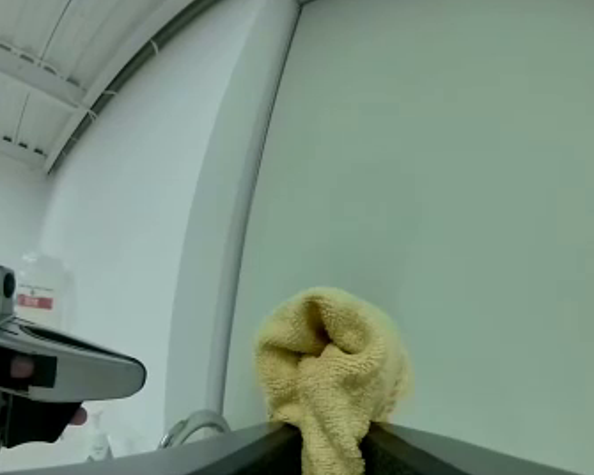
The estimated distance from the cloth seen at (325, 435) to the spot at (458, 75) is 782 mm.
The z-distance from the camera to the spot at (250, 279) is 677 mm.
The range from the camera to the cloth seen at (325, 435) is 60 mm.
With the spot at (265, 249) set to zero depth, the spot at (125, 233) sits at 145 mm.
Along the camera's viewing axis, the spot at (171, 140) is 840 mm out.
